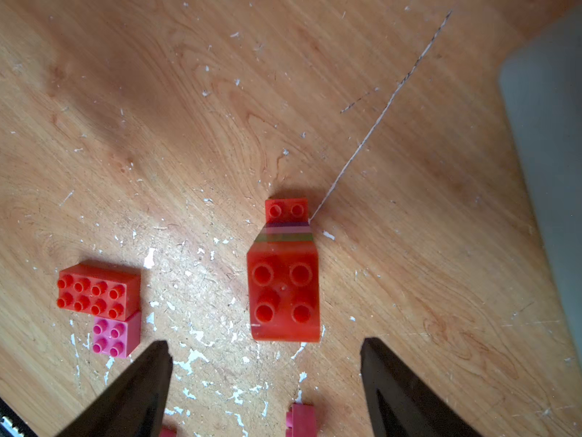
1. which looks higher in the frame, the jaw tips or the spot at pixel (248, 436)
The jaw tips are higher in the frame.
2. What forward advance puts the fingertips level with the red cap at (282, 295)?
For the fingertips to be even with the red cap at (282, 295), the arm must advance 1.7cm.
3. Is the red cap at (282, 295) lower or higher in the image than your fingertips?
In the image, the red cap at (282, 295) appears higher than the fingertips.
